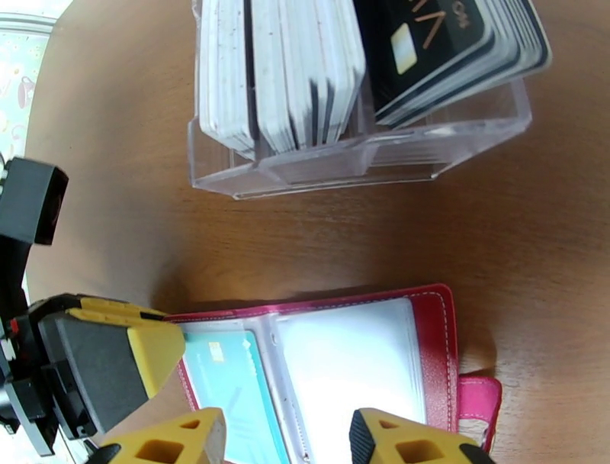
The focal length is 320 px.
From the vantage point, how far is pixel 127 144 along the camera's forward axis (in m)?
0.192

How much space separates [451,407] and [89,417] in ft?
0.535

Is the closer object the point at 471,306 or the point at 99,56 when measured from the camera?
the point at 471,306

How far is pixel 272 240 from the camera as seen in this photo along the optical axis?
14.7 cm

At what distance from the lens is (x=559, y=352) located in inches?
3.65

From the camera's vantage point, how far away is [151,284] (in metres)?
0.194

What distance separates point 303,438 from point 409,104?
0.516 feet

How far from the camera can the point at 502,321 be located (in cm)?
10.5

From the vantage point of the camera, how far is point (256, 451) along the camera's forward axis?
16.0 cm

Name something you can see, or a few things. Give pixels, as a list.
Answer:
- clear plastic rack (320, 165)

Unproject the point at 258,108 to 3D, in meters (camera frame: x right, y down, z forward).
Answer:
(-0.009, -0.031, 0.065)

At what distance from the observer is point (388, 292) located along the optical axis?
123 mm

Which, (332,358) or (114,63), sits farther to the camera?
(114,63)

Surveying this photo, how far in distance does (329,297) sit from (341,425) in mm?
64

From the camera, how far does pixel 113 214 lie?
20.8 cm

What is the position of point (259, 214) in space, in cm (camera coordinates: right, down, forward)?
(-1.9, -1.7, 14.9)

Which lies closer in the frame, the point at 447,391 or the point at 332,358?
the point at 447,391

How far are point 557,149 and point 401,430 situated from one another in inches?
4.44
